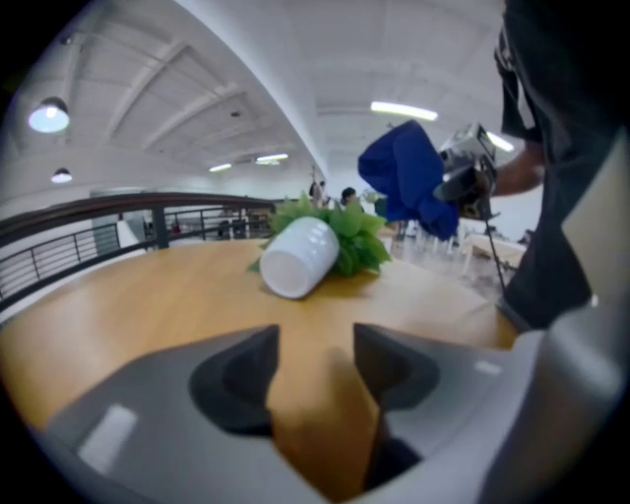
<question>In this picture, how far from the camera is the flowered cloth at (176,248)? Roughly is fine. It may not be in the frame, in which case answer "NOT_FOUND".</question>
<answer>NOT_FOUND</answer>
<question>How far is point (220,132) from where the picture was taken? Roughly is fine.</question>
<answer>333 centimeters.</answer>
<question>Depth to the cloth at (404,181), please. Roughly is fine. It may not be in the frame, in which case answer "NOT_FOUND".</question>
<answer>16 centimeters.</answer>
